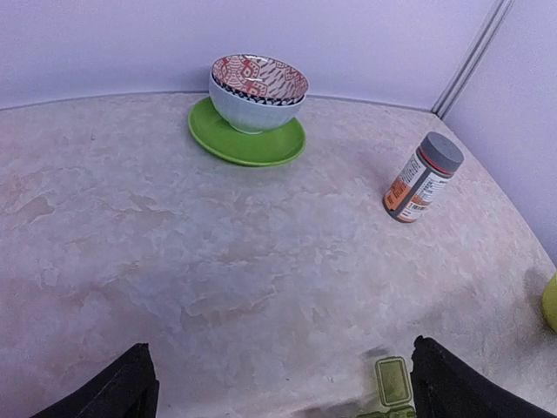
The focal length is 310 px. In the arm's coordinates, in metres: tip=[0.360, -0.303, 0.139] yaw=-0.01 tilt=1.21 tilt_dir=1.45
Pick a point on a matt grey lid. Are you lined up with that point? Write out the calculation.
Matt grey lid: at (444, 154)
Where the gripper would land if it went straight down: (229, 401)
Error right in the image ~ 0.185 m
Error up in the image ~ 0.208 m
Image right, in the arm's axes = (cos(yaw), sin(yaw)) = (cos(-0.01), sin(-0.01)) = (1.000, -0.010)
Image up, in the arm's axes = (-sin(yaw), cos(yaw)) = (0.010, 1.000)
Move = error right * image right + error up * image up = 0.185 * (1.000, -0.010) + 0.208 * (0.010, 1.000) = (0.187, 0.206) m
Goal = tip + move = (0.360, -0.303) + (0.187, 0.206) = (0.547, -0.097) m
Length of the move = sqrt(0.187**2 + 0.206**2) = 0.278 m
Lined up (within 0.02 m)? 0.278 >= 0.02, so no
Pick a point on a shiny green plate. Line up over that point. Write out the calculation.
Shiny green plate: at (275, 147)
Where the gripper would land if it went straight down: (229, 401)
Error right in the image ~ 0.031 m
Error up in the image ~ 0.286 m
Image right, in the arm's axes = (cos(yaw), sin(yaw)) = (cos(-0.01), sin(-0.01)) = (1.000, -0.010)
Image up, in the arm's axes = (-sin(yaw), cos(yaw)) = (0.010, 1.000)
Move = error right * image right + error up * image up = 0.031 * (1.000, -0.010) + 0.286 * (0.010, 1.000) = (0.034, 0.286) m
Goal = tip + move = (0.360, -0.303) + (0.034, 0.286) = (0.394, -0.017) m
Length of the move = sqrt(0.034**2 + 0.286**2) = 0.288 m
Lined up before moving (within 0.02 m)? 0.288 >= 0.02, so no
